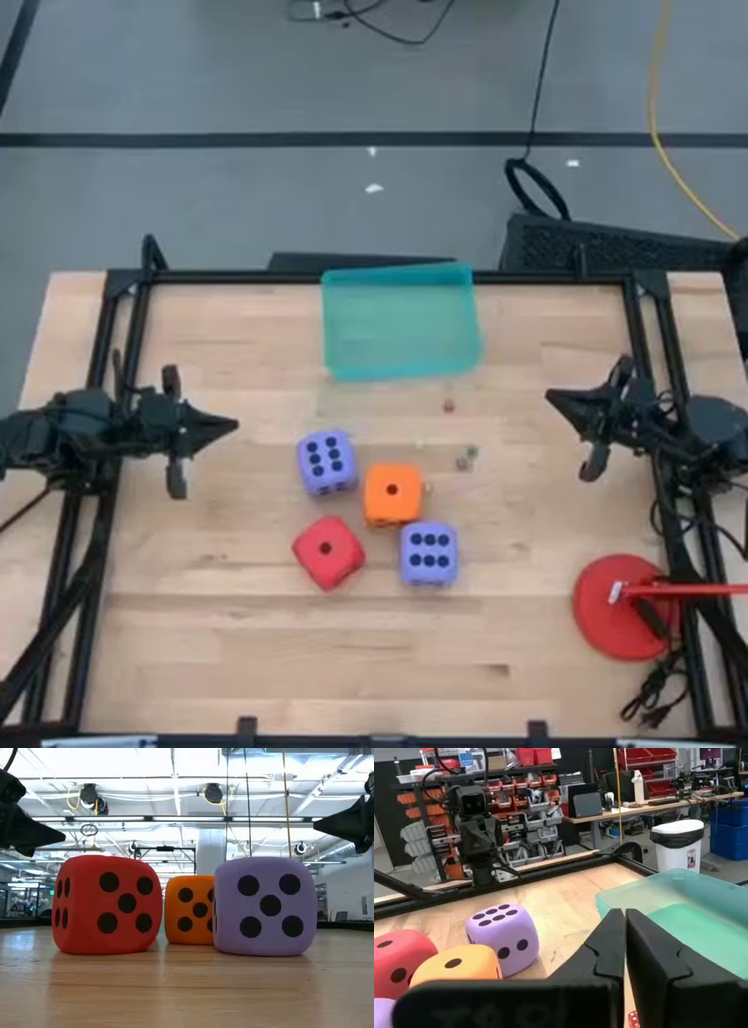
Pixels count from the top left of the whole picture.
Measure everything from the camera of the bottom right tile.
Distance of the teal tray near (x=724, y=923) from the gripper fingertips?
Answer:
~39.4 centimeters
